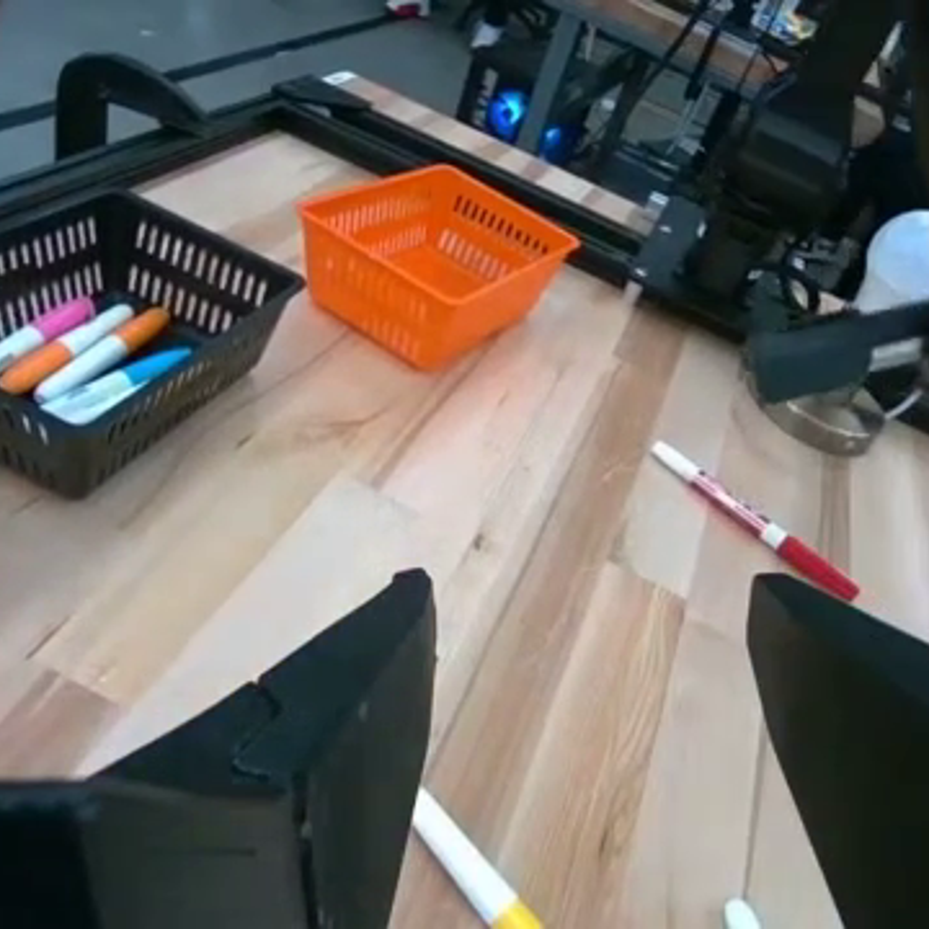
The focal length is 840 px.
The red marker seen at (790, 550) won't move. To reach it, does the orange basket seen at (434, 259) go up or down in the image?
Down
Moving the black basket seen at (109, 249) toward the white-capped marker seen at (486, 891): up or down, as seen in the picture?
Down
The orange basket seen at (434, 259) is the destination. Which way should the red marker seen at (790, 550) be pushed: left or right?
Left
